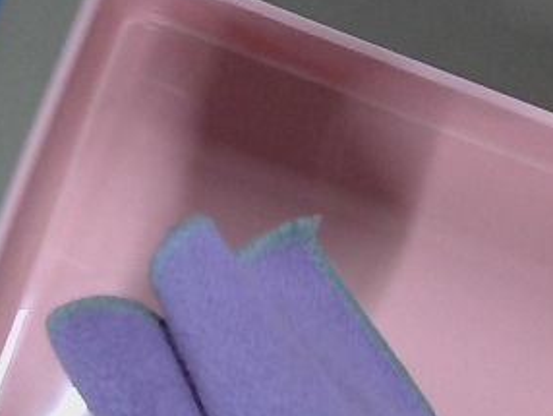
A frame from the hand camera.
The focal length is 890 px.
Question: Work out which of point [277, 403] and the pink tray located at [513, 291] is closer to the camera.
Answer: point [277, 403]

